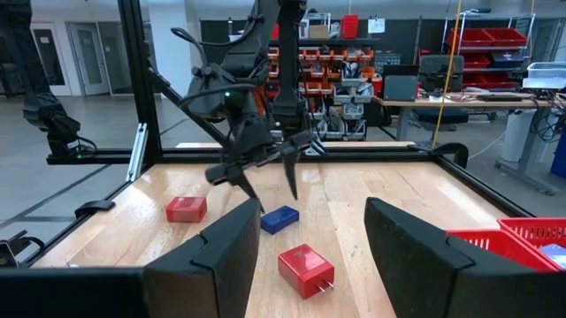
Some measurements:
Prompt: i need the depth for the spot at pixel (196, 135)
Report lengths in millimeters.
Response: about 3525 mm

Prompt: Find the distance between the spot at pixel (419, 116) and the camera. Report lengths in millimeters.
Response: about 2941 mm

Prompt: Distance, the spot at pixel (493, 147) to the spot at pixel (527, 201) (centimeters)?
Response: about 143.5 cm

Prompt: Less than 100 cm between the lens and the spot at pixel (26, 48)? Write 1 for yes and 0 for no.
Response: 1

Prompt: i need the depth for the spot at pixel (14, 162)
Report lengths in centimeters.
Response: about 314.6 cm

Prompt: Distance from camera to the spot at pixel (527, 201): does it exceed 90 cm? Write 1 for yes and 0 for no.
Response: 1

